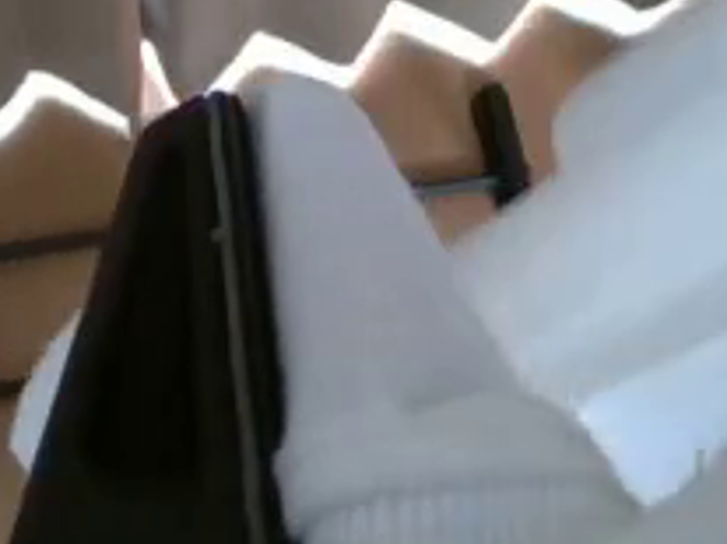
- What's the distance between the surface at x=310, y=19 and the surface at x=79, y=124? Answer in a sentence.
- As the crow flies, the surface at x=310, y=19 to the surface at x=79, y=124 is 0.32 meters.
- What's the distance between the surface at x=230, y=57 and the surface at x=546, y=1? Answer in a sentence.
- As the crow flies, the surface at x=230, y=57 to the surface at x=546, y=1 is 0.43 meters.
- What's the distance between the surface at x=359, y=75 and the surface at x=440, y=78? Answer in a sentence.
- As the crow flies, the surface at x=359, y=75 to the surface at x=440, y=78 is 0.10 meters.
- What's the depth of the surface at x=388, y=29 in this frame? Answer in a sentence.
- The distance between the lens and the surface at x=388, y=29 is 1.47 meters.
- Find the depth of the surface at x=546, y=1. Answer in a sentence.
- From the lens, the surface at x=546, y=1 is about 1.51 meters away.
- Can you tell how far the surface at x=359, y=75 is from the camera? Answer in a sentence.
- The depth of the surface at x=359, y=75 is 1.45 meters.
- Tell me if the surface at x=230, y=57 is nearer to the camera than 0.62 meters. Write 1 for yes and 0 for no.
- 0
